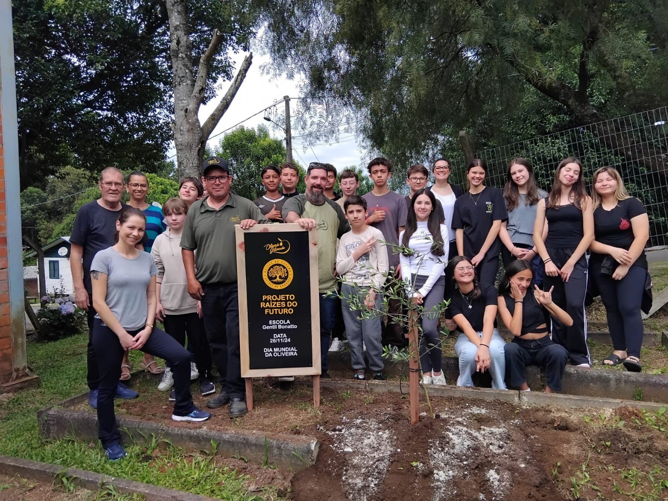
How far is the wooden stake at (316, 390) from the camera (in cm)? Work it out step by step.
Edges: (316, 374), (316, 407)
Real span ≈ 26.9 cm
Span in pixels = 407 - 374 = 33 px
Focal length ≈ 470 px
Depth = focal length · real span / span in pixels = 470 · 26.9 / 33 = 383.1 cm
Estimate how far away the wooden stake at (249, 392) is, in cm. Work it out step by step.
Edges: (248, 377), (249, 410)
Real span ≈ 27.8 cm
Span in pixels = √((249 - 248)² + (410 - 377)²) = 33 px
Depth = focal length · real span / span in pixels = 470 · 27.8 / 33 = 395.9 cm
